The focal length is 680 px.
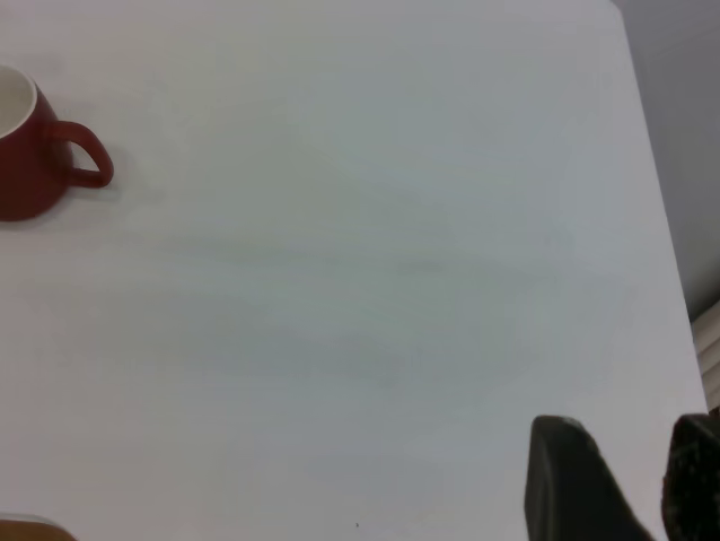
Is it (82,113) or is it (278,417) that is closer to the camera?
(278,417)

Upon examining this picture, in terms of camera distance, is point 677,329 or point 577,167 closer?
point 677,329

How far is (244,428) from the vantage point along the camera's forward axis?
18.33 inches

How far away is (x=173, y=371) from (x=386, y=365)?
15.1 centimetres

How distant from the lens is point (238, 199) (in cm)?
55.9

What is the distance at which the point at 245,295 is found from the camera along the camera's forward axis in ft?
1.693

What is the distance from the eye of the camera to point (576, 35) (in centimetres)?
70.1

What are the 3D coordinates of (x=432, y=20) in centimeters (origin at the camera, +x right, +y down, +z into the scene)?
(7.2, -24.8, 68.9)

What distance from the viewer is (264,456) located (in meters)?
0.458

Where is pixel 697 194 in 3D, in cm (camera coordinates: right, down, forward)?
(42.5, -9.5, 87.7)

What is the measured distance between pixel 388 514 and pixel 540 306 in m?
0.201

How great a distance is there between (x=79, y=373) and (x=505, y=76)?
0.459 m

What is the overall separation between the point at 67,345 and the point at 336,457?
204 millimetres

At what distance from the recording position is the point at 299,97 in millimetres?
620

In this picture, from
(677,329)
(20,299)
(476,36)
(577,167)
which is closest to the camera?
(20,299)

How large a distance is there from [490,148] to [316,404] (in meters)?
0.284

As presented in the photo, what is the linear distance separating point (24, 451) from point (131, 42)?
0.372m

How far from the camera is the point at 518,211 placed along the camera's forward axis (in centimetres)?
58.3

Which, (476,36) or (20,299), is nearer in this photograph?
(20,299)

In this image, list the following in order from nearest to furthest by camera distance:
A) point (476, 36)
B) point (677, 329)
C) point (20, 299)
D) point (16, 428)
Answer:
point (16, 428) < point (20, 299) < point (677, 329) < point (476, 36)

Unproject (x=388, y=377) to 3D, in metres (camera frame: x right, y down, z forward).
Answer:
(0.021, 0.078, 0.496)

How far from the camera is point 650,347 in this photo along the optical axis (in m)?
0.533

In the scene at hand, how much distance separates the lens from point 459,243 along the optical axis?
56.1 cm
